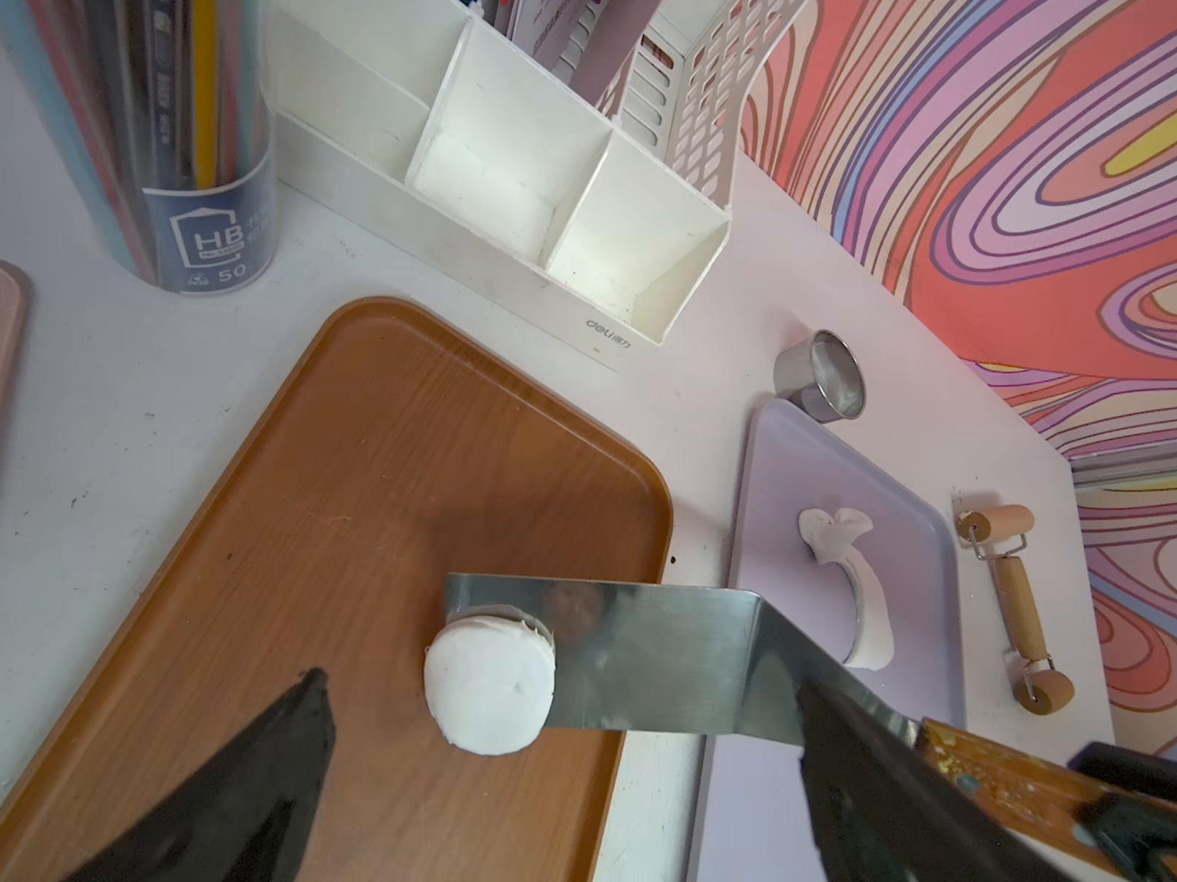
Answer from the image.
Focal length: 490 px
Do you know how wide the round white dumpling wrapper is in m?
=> 0.055
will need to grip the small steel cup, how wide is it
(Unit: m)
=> 0.066
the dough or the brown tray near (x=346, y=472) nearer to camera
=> brown tray
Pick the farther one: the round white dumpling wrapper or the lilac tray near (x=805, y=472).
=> lilac tray
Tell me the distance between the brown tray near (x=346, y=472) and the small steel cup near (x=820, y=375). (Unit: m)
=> 0.349
